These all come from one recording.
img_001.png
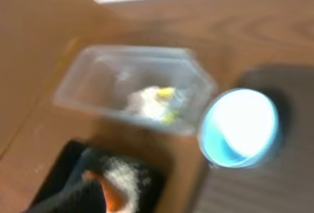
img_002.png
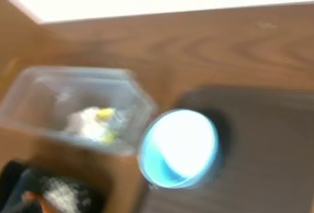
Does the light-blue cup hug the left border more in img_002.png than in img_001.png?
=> yes
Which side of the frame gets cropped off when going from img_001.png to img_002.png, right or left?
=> left
